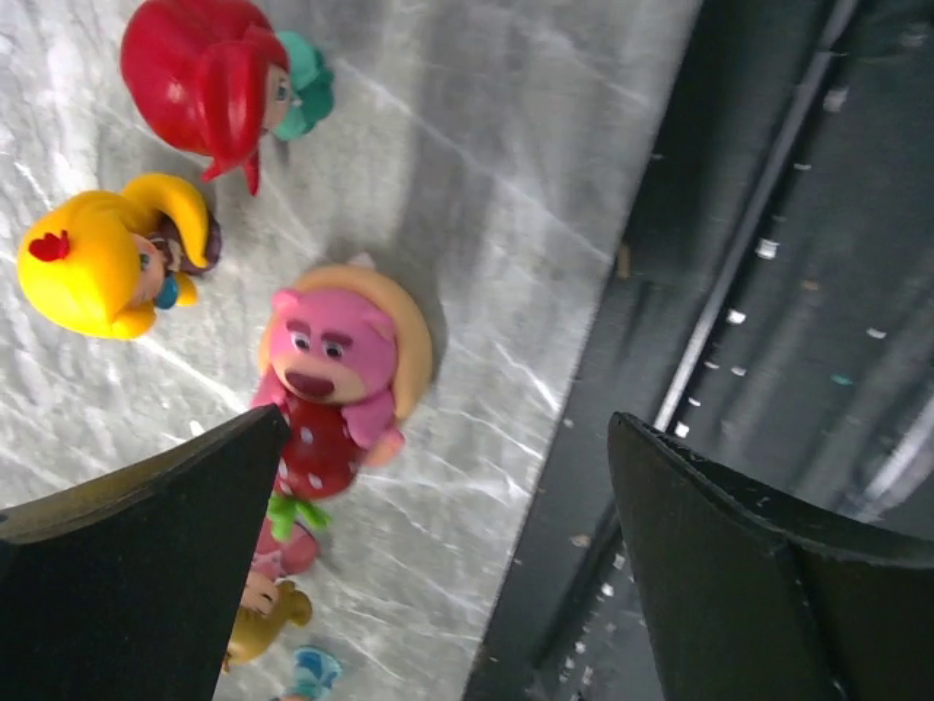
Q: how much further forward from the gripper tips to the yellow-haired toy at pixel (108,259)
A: 0.9 inches
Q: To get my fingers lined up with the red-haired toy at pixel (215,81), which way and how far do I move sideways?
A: 1.7 inches to the left
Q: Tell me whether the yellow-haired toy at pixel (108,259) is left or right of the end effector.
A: left
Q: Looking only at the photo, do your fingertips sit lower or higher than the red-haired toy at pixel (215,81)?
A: lower
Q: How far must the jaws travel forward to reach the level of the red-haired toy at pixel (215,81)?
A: 1.2 inches
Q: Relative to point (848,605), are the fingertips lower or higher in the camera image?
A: higher
